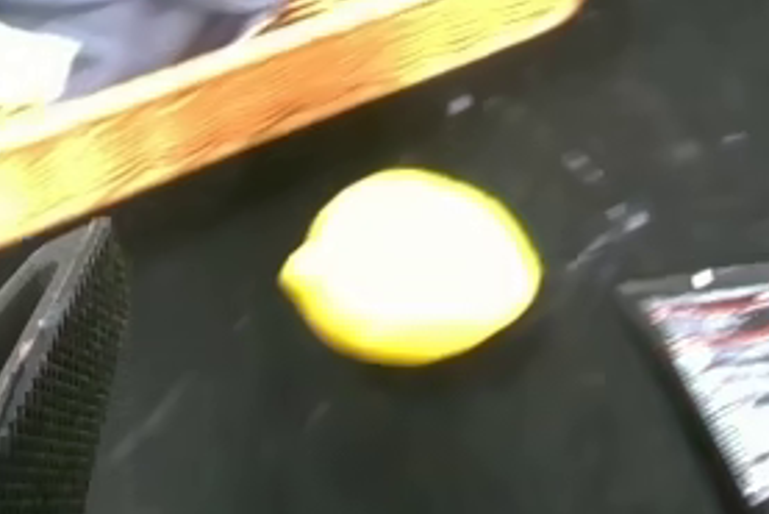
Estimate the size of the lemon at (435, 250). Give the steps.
Actual size: about 8.0 cm
Endpoints: (315, 331), (502, 206)
Size in the image = sqrt((502 - 315)^2 + (331 - 206)^2) = 225 px
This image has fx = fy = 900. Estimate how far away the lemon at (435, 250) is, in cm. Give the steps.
Depth = focal length * actual size / size in the image = 900 * 8.0 / 225 = 32.0 cm
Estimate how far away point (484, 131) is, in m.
0.389
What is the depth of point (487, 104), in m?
0.394
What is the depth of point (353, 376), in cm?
34.1
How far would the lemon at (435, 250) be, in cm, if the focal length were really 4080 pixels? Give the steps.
Depth = focal length * actual size / size in the image = 4080 * 8.0 / 225 = 145.1 cm
